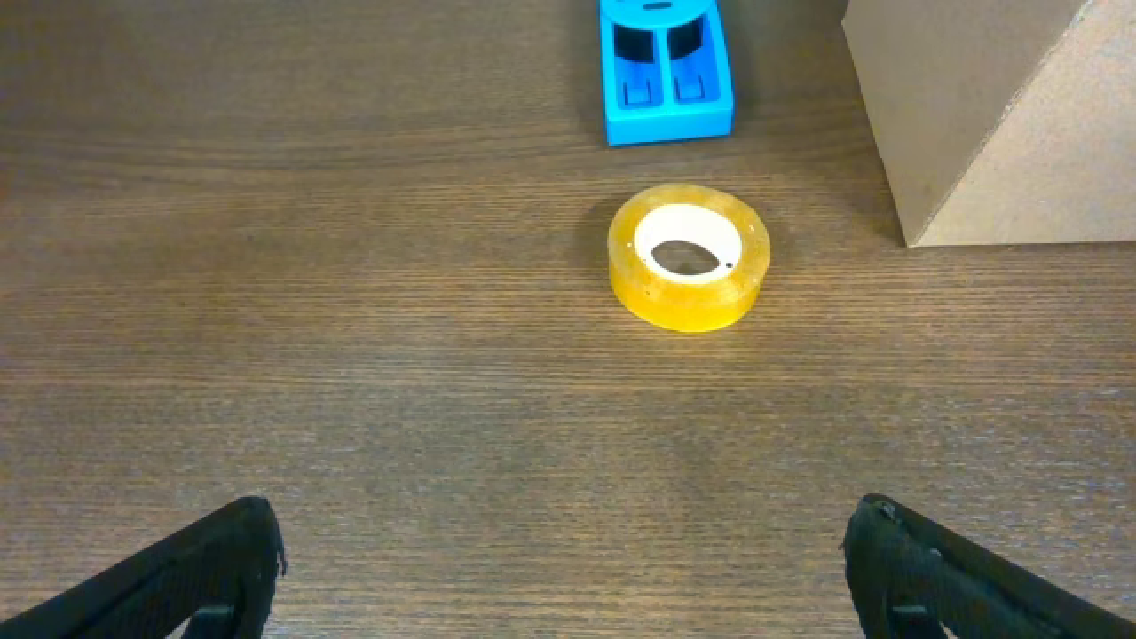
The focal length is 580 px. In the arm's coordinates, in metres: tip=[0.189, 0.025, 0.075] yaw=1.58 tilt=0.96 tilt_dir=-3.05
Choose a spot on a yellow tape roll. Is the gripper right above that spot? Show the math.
Yellow tape roll: pixel (693, 213)
Going straight down, the gripper lands at: (599, 575)
Offset right in the picture ≈ 0.037 m
Offset up in the picture ≈ 0.121 m
Picture right, in the arm's axes = (cos(yaw), sin(yaw)) = (cos(1.58), sin(1.58)) = (-0.009, 1.000)
Picture up, in the arm's axes = (-sin(yaw), cos(yaw)) = (-1.000, -0.009)
Move = offset right × picture right + offset up × picture up = 0.037 × (-0.009, 1.000) + 0.121 × (-1.000, -0.009) = (-0.121, 0.036) m
New position = tip + move = (0.189, 0.025) + (-0.121, 0.036) = (0.068, 0.061) m
Length of the move = √((-0.121)² + 0.036²) = 0.126 m
Lined up (within 0.02 m)? 0.126 ≥ 0.02, so no
